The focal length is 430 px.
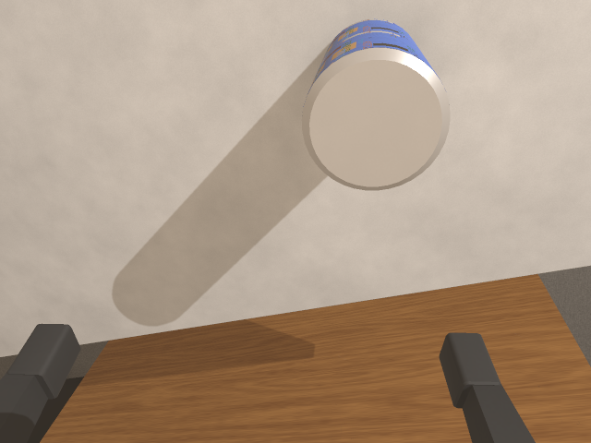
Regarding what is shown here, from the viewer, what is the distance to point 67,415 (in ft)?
2.82

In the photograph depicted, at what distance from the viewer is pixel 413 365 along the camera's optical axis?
27.58 inches

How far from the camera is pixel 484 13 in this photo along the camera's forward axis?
268mm

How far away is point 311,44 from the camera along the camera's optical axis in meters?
0.29

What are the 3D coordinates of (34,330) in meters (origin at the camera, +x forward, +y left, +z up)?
(0.110, 0.067, -0.028)

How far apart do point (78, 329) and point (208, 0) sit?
14.69 inches

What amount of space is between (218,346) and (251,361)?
103 millimetres

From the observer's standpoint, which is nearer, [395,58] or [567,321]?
[395,58]

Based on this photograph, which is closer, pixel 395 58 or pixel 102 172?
pixel 395 58

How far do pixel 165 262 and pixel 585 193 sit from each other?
0.35 meters

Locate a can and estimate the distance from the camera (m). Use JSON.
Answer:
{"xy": [375, 109], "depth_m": 0.186}

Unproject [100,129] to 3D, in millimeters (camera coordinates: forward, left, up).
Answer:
(345, 157, 74)

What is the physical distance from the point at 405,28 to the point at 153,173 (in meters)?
0.22

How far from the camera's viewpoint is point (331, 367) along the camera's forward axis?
749 mm

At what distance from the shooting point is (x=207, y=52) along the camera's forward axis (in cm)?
30.3

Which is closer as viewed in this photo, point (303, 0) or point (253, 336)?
point (303, 0)

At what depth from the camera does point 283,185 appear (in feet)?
1.14

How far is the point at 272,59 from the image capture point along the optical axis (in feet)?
0.98
